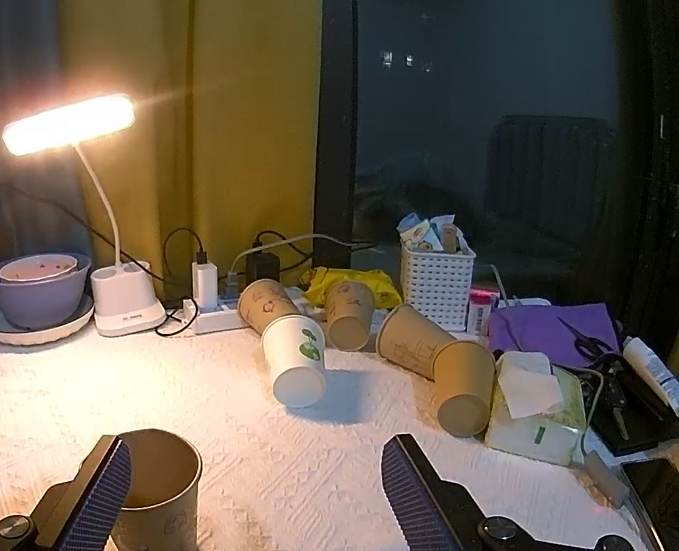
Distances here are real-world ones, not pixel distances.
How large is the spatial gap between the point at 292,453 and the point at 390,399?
0.444ft

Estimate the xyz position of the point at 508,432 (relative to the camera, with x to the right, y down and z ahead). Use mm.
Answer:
(159, 135, 356)

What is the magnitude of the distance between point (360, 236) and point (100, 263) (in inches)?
16.54

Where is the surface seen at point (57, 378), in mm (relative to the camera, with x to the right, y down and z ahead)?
(-318, 113, 408)

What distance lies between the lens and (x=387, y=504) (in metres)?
0.301

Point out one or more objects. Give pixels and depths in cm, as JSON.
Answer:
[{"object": "tissue box", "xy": [538, 413], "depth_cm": 33.6}, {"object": "white paper cup", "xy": [298, 360], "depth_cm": 40.8}, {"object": "white basket", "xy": [437, 286], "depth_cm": 60.3}]

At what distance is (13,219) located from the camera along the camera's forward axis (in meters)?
0.563

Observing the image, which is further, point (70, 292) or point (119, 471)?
point (70, 292)

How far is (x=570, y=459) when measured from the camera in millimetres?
337

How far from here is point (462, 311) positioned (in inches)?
24.09

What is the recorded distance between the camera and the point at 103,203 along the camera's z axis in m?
0.541

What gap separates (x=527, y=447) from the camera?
13.79 inches

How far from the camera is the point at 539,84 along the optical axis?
0.802 m

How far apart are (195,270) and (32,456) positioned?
1.118 ft

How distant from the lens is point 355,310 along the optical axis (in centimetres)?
54.2

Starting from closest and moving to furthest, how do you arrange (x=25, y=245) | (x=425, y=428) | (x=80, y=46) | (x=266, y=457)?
(x=266, y=457)
(x=425, y=428)
(x=80, y=46)
(x=25, y=245)

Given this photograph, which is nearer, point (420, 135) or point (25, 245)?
point (25, 245)

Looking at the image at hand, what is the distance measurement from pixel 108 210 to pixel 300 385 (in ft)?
1.151
